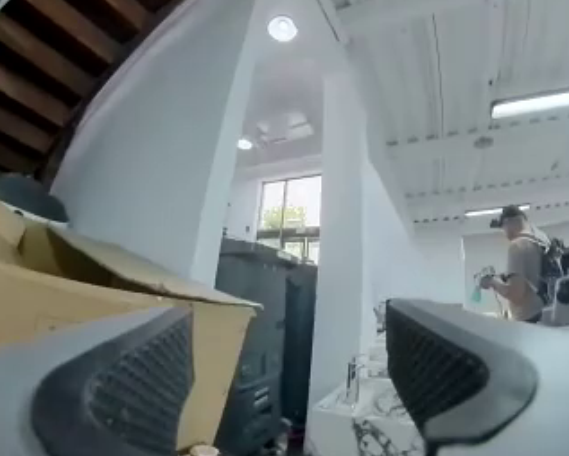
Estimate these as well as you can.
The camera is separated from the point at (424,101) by 228 cm.
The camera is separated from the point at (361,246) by 139 cm.
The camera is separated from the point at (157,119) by 107 cm.
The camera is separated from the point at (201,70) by 100 cm.
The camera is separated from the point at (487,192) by 422 cm.
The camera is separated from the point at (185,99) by 100 cm.
